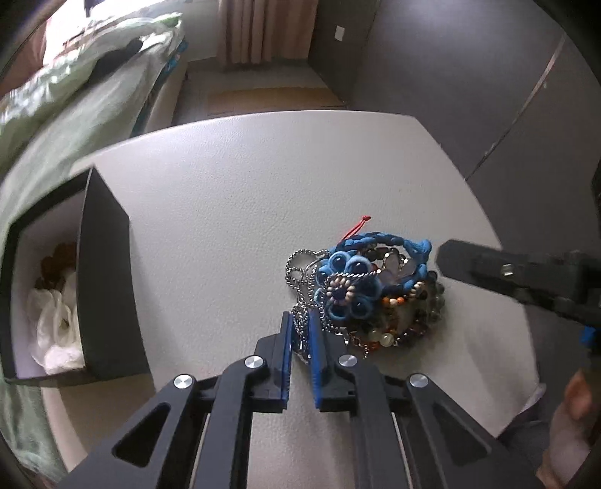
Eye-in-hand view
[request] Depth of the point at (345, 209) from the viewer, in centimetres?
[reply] 16.5 cm.
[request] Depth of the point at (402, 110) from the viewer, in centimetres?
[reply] 67.7 cm.
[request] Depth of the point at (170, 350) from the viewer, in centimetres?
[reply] 10.7 cm.
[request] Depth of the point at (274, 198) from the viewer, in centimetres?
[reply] 16.2 cm.
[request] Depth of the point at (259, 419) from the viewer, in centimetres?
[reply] 9.6 cm.
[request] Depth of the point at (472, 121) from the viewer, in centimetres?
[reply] 42.4 cm.
